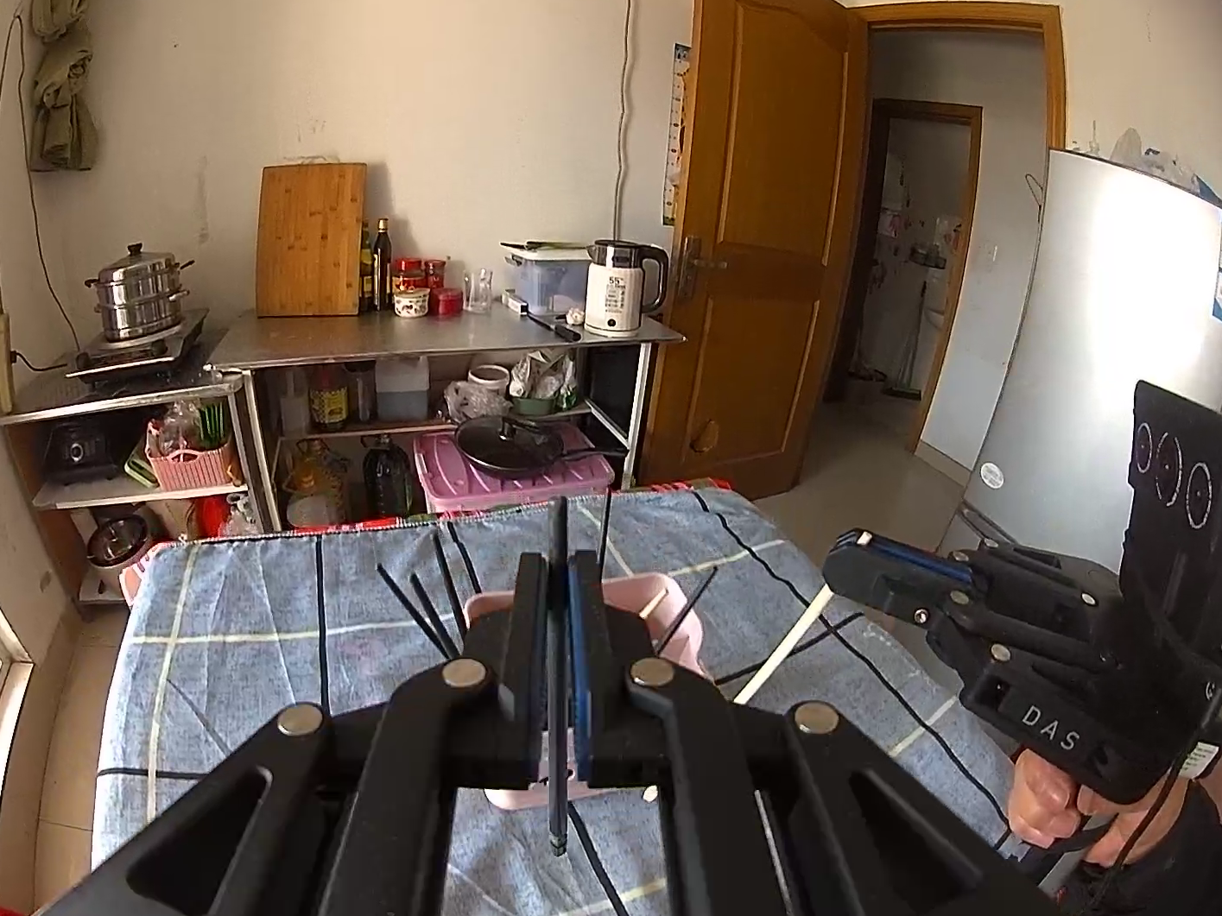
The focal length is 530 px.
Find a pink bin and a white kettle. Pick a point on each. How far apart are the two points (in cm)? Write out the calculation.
Pink bin: at (453, 485), depth ≈ 140.0 cm
White kettle: at (616, 306), depth ≈ 130.4 cm
Offset in the image plane ≈ 62.4 cm
Depth offset = 140.0 - 130.4 = 9.6 cm
Total distance = √(offset in the image plane² + depth offset²) = √(62.4² + 9.6²) = 63.1 cm
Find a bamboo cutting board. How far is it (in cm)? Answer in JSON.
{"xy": [309, 205], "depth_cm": 127.0}
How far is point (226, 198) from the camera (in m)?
1.200
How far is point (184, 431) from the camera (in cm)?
104.1
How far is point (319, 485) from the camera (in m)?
1.452
